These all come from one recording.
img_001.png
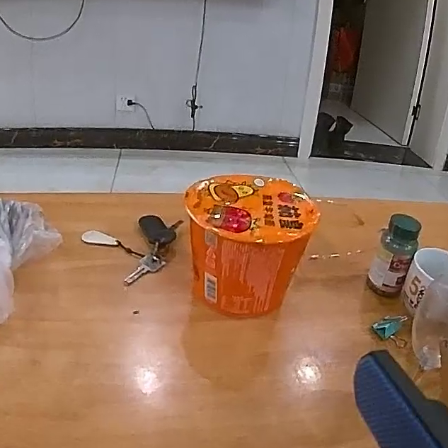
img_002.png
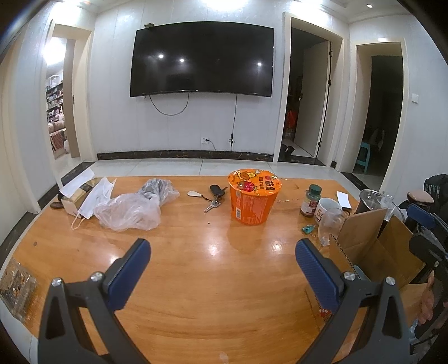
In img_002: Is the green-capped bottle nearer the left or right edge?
right

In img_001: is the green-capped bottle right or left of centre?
right

